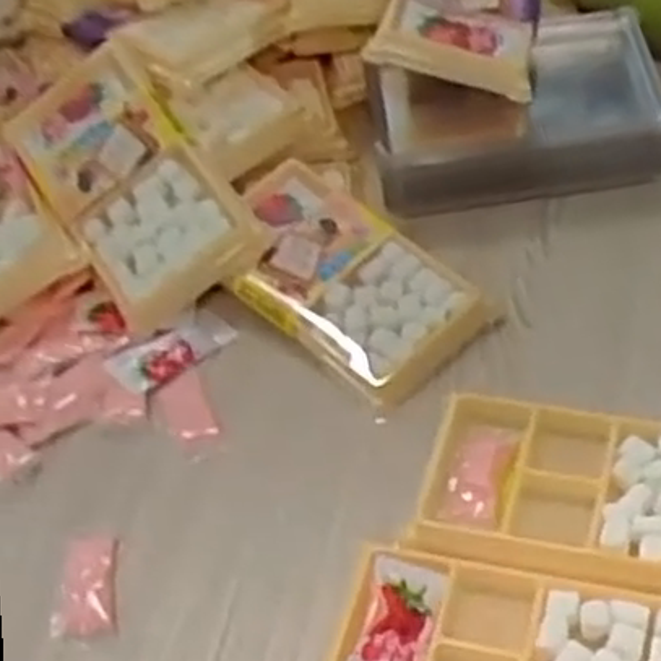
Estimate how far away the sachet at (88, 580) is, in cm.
43.8
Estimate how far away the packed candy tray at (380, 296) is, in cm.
51.1
